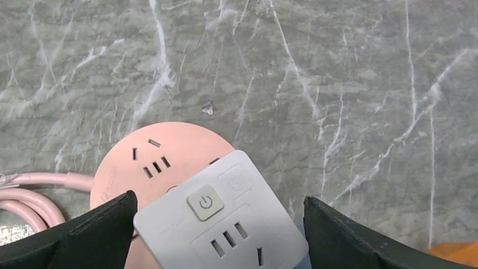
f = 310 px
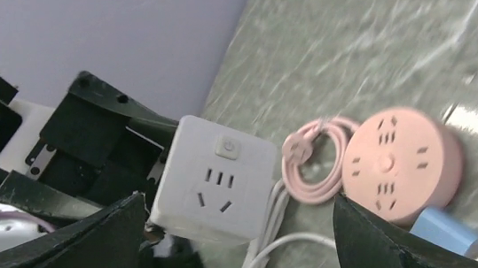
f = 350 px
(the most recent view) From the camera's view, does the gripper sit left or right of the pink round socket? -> left
